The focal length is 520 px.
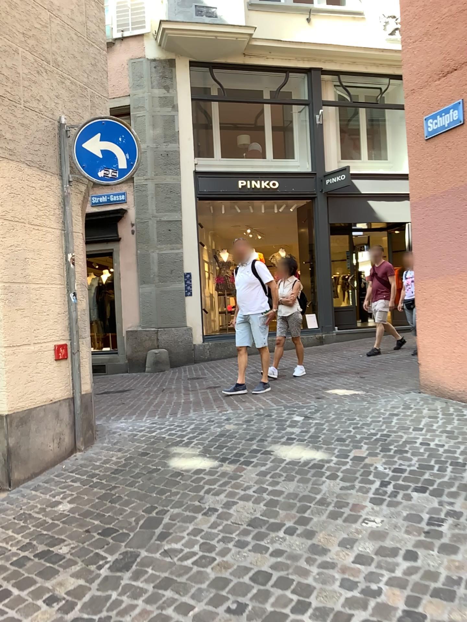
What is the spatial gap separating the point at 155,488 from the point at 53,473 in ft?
2.90

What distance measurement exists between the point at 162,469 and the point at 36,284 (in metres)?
1.64

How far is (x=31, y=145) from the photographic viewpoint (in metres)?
3.90

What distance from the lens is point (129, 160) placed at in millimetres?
4258

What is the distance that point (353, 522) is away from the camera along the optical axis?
2.68m

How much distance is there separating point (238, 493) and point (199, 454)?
73 cm

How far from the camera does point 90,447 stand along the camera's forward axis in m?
4.30

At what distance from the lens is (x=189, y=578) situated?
7.77 feet

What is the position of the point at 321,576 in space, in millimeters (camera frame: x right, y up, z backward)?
(378, -1164, -2270)

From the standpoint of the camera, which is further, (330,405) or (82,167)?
(330,405)

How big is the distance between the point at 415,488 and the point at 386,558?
2.40 ft

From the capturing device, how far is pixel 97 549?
8.88 feet

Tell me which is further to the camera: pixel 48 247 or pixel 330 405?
pixel 330 405

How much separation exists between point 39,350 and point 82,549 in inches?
64.1

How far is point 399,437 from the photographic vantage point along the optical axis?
12.3 ft

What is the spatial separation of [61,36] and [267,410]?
3678 millimetres

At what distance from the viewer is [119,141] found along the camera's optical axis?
13.8 ft

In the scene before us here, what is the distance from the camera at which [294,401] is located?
16.2 ft

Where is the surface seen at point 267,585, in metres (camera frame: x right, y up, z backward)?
(0.14, -1.19, -2.25)

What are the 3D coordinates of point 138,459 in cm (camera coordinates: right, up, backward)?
(-72, -113, -391)
